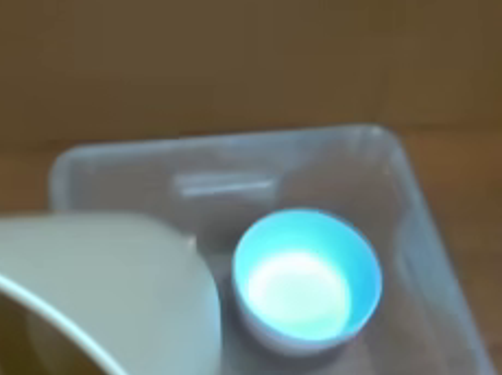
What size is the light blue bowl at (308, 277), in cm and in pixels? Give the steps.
True size ≈ 11.9 cm
Opposite edges: (234, 282), (380, 282)
Size in pixels = 380 - 234 = 146 px
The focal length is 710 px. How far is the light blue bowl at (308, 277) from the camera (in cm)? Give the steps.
Distance from the camera = focal length × true size / size in pixels = 710 × 11.9 / 146 = 57.9 cm
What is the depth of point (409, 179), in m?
0.551
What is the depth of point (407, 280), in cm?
56.4
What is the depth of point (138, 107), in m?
0.675
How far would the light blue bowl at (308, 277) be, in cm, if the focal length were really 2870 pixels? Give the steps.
Distance from the camera = focal length × true size / size in pixels = 2870 × 11.9 / 146 = 233.9 cm
